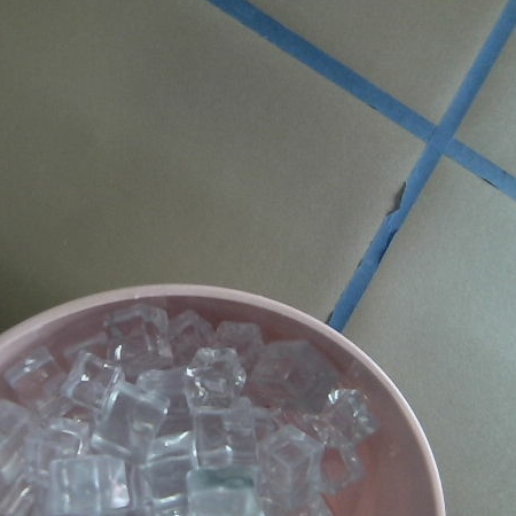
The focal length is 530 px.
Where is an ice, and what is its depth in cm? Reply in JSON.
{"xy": [134, 413], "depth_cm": 20.1}
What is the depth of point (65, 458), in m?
0.21
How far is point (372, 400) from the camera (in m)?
0.20
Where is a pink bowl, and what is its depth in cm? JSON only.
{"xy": [393, 508], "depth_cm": 21.3}
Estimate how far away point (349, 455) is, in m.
0.23
